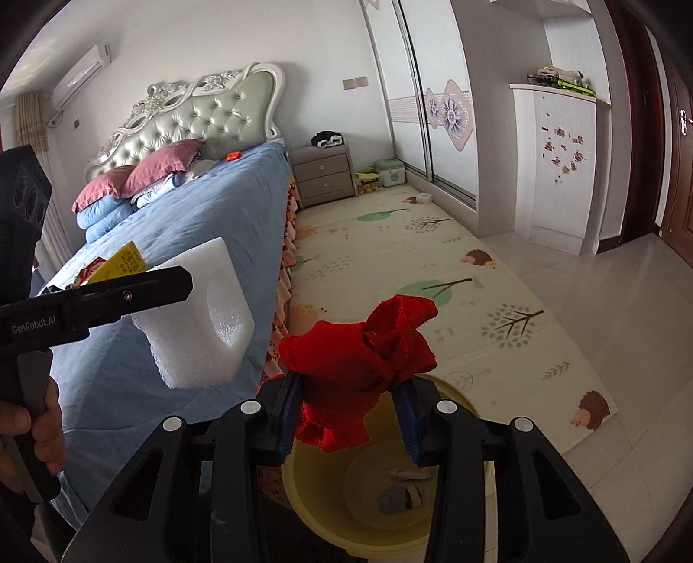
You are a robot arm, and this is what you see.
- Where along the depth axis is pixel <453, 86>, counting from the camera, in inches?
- I'd say 35.5 inches.
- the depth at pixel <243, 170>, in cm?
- It's roughly 88.7 centimetres from the lens.
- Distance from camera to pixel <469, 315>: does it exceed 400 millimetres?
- yep
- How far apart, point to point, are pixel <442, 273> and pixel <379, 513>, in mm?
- They're about 843 millimetres apart.
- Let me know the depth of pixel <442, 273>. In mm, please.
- 986 millimetres or so.
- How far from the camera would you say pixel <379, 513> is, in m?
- Roughly 0.405 metres.
